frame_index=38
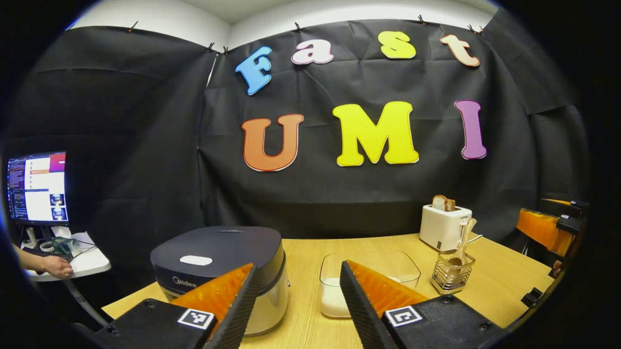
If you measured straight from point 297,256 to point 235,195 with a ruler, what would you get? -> 17.7 inches
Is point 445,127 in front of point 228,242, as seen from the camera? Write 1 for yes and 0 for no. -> 0
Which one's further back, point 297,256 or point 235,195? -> point 235,195
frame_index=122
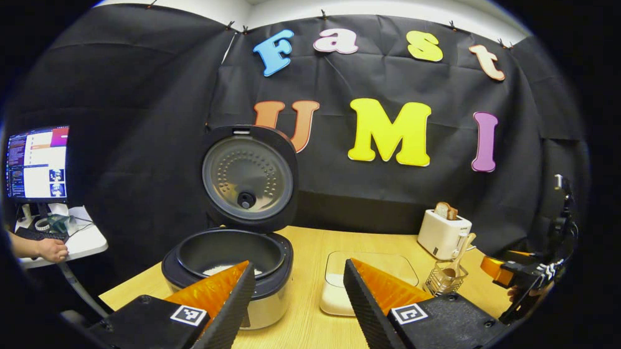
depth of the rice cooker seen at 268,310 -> 7.8 inches
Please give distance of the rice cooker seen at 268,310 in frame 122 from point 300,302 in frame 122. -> 6.2 inches
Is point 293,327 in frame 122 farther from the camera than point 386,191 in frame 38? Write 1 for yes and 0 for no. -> 0
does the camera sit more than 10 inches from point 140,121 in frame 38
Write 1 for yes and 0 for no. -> 1
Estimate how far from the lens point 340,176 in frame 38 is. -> 30.3 inches
